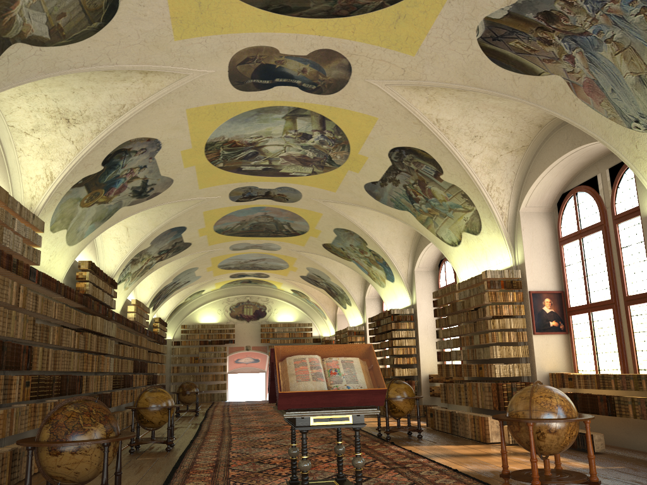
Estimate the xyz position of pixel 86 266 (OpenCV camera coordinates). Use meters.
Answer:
(-6.49, 0.34, 15.35)

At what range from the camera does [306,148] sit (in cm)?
1488

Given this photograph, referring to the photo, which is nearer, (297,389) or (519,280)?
(297,389)

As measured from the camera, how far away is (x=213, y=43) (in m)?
9.87

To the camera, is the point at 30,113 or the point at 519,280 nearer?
the point at 30,113

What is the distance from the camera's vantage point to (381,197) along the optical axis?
16826mm

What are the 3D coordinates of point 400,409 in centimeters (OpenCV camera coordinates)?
(187, 376, 1350)

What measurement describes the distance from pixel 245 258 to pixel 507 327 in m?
18.3

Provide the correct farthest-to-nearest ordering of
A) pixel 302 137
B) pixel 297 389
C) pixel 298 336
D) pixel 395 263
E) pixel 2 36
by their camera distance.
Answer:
pixel 298 336
pixel 395 263
pixel 302 137
pixel 2 36
pixel 297 389

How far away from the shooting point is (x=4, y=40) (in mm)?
7541

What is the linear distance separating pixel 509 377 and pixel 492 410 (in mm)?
1367

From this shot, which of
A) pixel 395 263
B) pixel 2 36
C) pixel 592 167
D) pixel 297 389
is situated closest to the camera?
pixel 297 389

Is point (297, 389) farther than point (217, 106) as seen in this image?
No

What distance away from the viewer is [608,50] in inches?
320

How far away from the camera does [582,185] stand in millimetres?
12374

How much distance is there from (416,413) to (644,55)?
47.3 feet

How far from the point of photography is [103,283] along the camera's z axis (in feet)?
55.9

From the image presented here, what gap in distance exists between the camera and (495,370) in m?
12.4

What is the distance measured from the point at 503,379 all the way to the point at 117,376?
12.6 m

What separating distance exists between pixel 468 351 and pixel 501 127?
5.55 m

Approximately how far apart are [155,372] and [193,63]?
2172 centimetres

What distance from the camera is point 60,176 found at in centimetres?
1160

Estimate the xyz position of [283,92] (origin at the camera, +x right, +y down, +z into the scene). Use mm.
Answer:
(-856, -3439, 11946)
